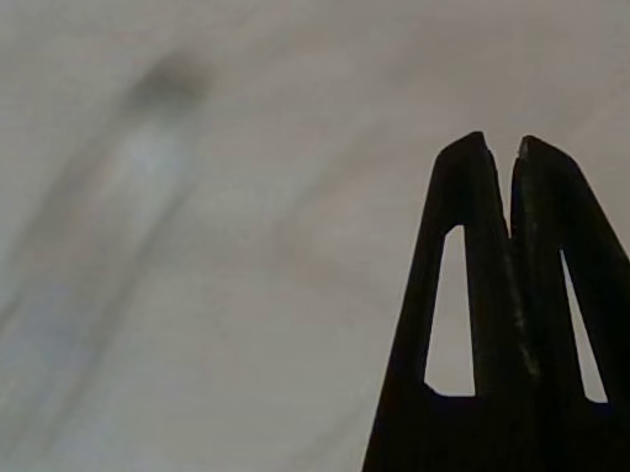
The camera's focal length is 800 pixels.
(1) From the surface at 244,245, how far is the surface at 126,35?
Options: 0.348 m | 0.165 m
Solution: 0.165 m
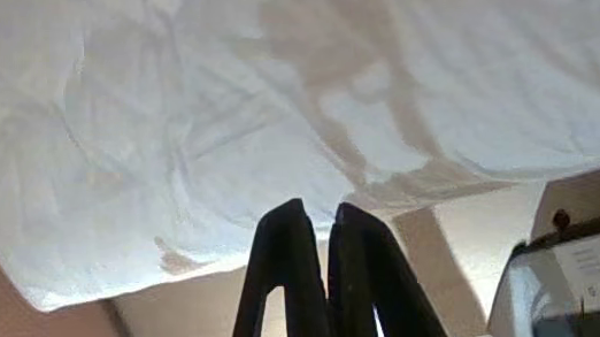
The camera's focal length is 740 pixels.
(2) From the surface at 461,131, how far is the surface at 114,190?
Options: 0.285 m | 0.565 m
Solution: 0.565 m
